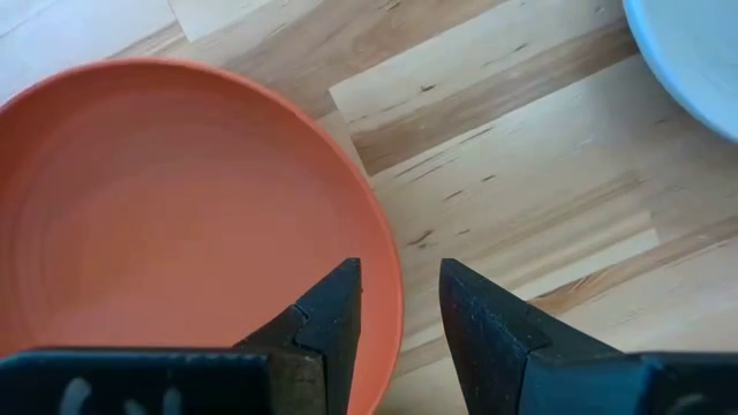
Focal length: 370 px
Depth reading at the rust-orange plate @ <173, 219>? No need to be exact. Tell me briefly. -> About 18 centimeters from the camera.
Measure the straight-line distance from the rust-orange plate @ <173, 219> to the spot at <550, 30>. No need to be exact. Tell me briefly. -> Around 19 centimeters.
distance from the spot at <399, 310> to the spot at <685, 142>? No need to be exact. Tell me briefly. -> Around 15 centimeters, point to point.
Report the depth value at the spot at <685, 142>. No need to be exact. Tell me briefly. -> The camera is 17 centimeters from the spot at <685, 142>.
I want to know how far the spot at <57, 283> is from the camera. No need to be exact. Tell me briefly. -> 18 centimeters from the camera.
How far is the spot at <694, 316> from where the picture was taken? No need to be exact. Tell me briefly. -> Roughly 18 centimeters from the viewpoint.
